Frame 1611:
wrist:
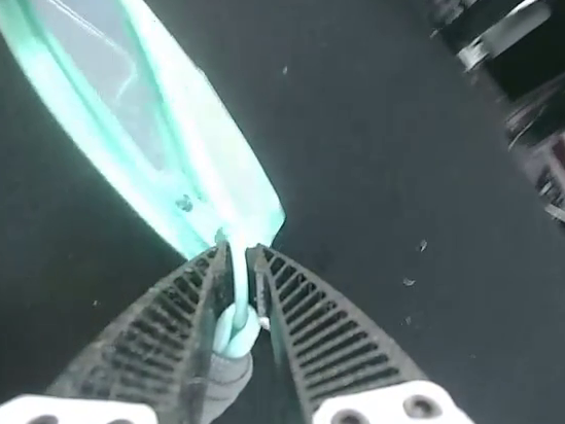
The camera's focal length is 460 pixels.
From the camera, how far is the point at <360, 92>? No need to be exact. Around 389 millimeters.
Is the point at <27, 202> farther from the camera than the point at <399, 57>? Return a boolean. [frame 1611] False
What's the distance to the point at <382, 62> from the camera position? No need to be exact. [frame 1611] Around 408 millimeters.
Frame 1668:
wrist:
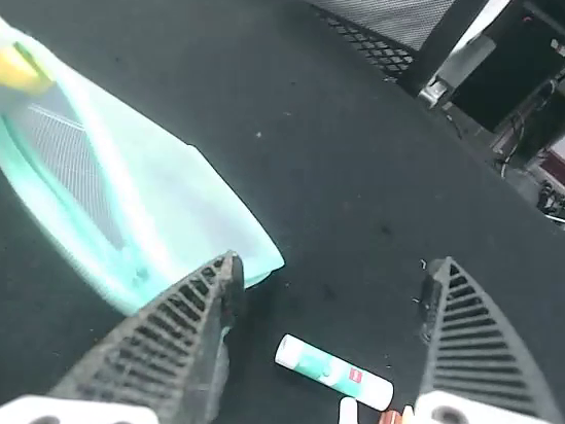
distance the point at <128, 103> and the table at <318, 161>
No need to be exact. Around 165 millimeters.
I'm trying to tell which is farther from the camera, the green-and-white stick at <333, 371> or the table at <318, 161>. The table.
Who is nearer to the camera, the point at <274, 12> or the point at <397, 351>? The point at <397, 351>.
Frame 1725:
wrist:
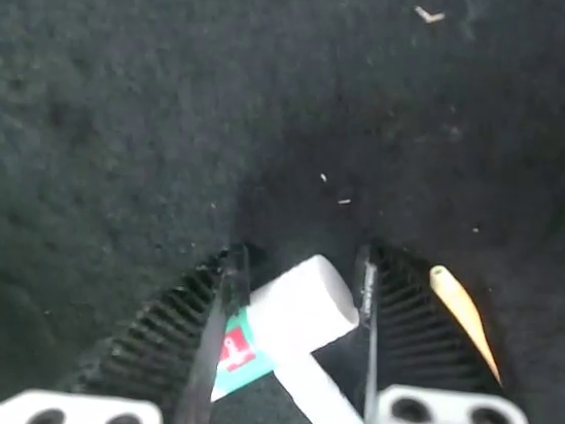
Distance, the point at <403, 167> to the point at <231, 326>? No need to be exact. Around 62 millimeters.
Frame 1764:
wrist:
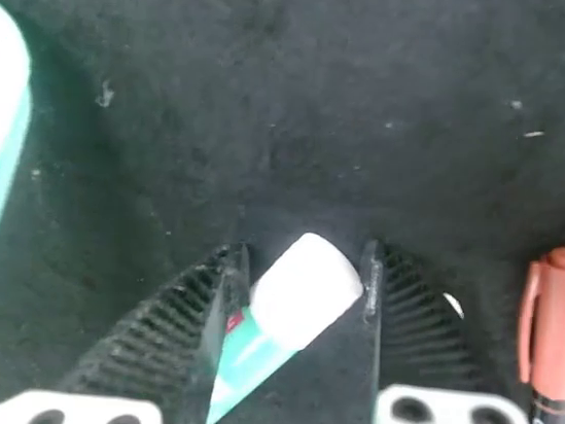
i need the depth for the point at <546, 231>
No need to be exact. Around 118 millimeters.
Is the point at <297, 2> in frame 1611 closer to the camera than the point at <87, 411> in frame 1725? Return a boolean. False
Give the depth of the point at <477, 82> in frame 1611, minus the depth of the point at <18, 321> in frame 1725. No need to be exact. 313 millimeters.
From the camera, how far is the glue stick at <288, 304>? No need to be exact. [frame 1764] Around 128 millimeters.
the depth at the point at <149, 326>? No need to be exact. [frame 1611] Around 98 millimeters.
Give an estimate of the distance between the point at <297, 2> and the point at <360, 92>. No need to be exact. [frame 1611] Around 92 millimeters.
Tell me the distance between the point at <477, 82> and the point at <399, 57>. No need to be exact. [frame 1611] Around 89 millimeters.
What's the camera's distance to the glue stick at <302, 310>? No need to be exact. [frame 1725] Around 116 millimeters.
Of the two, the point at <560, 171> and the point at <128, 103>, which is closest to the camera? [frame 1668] The point at <128, 103>.
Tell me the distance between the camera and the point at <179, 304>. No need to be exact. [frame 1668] Around 112 millimeters.
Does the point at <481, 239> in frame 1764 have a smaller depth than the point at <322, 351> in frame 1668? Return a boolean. True
